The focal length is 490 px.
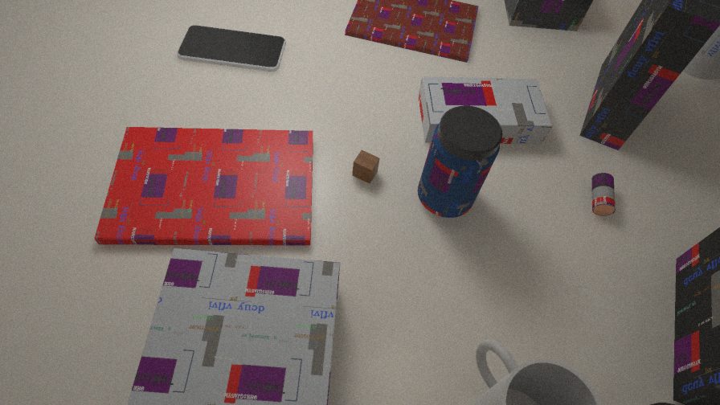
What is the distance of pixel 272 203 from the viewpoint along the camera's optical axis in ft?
1.930

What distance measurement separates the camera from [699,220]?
636 mm

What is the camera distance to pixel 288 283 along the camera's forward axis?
19.06 inches

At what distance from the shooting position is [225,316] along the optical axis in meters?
0.462

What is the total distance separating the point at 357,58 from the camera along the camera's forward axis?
755 millimetres

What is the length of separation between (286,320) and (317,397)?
0.247 feet

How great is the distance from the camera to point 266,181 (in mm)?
605

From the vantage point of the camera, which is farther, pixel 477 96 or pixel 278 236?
pixel 477 96

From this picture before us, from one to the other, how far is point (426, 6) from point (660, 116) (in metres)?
0.400

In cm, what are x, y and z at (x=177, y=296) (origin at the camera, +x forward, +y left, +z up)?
(46.9, 17.2, -8.9)

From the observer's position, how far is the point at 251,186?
600 mm

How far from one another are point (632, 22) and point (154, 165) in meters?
0.665

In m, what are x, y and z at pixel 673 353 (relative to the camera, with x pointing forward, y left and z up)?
(0.538, -0.341, -0.165)

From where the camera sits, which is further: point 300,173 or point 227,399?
point 300,173

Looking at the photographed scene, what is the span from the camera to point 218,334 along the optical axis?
452 mm

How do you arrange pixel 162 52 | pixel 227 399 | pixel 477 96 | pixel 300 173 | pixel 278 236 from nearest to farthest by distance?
pixel 227 399 < pixel 278 236 < pixel 300 173 < pixel 477 96 < pixel 162 52

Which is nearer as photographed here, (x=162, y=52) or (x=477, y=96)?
(x=477, y=96)

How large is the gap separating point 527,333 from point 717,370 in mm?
170

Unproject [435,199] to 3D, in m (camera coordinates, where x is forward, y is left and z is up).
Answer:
(0.584, -0.089, 0.003)

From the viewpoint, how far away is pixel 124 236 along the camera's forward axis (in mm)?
551

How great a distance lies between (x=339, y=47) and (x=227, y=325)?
477mm

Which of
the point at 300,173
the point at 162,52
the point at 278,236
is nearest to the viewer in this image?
the point at 278,236

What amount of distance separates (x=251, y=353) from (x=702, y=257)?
0.494m
